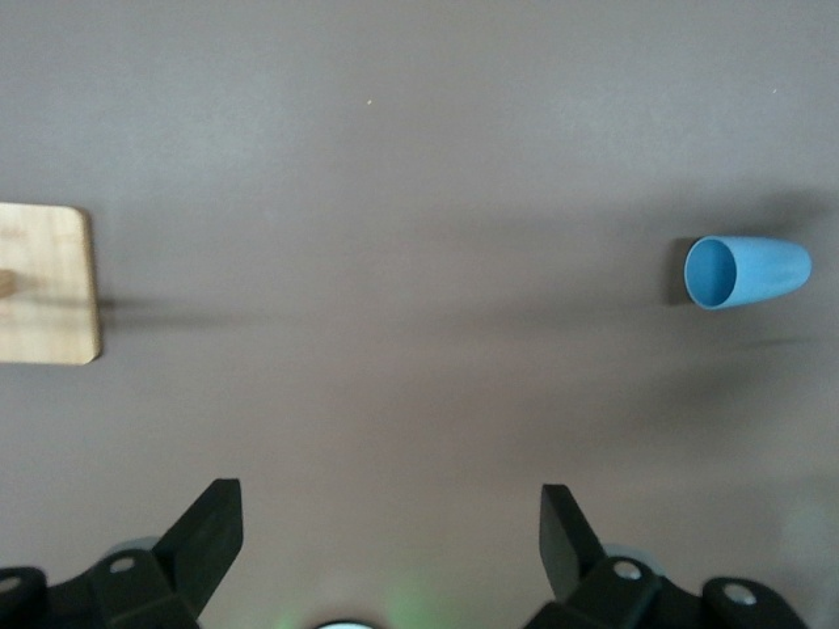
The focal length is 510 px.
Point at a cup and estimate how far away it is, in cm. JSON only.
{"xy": [729, 269], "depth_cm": 56.4}
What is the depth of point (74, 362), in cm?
52.0
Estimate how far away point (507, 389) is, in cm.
59.5
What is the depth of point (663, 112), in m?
0.534
